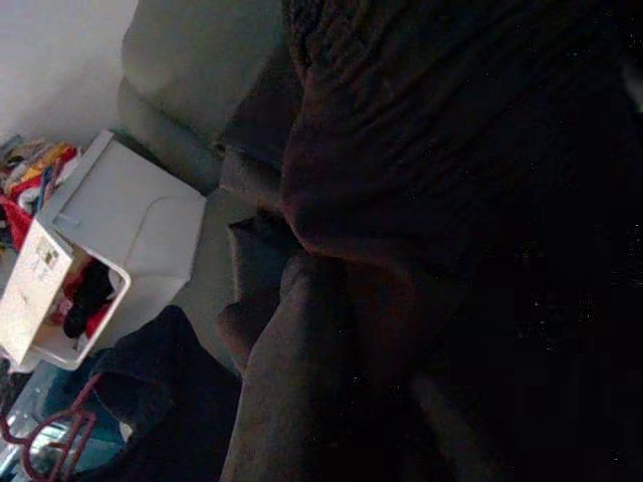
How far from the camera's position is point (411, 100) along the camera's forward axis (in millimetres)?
69

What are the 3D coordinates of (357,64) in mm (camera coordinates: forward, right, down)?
(71, 6, -31)

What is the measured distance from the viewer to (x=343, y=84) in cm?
7.3

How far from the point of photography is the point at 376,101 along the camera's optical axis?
0.071 m

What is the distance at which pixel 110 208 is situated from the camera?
0.740 meters

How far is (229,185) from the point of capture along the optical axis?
0.120m

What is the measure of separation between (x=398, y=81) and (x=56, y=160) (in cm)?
110.7

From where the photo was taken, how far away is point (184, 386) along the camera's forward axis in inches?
18.08

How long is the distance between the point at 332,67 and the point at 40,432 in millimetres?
531

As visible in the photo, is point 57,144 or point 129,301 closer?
point 129,301

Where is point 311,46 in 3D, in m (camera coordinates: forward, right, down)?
(0.076, -0.002, -0.037)

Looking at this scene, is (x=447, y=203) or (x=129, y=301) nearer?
(x=447, y=203)

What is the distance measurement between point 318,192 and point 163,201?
837mm

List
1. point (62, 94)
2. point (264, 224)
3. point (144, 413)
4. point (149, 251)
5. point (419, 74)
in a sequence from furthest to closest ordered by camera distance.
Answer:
point (62, 94) > point (149, 251) > point (144, 413) > point (264, 224) > point (419, 74)

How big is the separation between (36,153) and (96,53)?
0.289 metres

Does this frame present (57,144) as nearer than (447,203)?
No

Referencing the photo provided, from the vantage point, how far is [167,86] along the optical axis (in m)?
0.835

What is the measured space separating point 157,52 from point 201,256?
0.427m

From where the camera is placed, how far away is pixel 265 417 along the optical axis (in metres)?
0.065

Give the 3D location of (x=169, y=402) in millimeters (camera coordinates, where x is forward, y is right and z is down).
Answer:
(439, -167, 175)

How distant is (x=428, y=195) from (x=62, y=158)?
111.4cm

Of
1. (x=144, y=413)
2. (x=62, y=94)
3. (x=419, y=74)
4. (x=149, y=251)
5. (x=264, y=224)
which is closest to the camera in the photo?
(x=419, y=74)

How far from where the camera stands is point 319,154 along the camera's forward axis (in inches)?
2.98
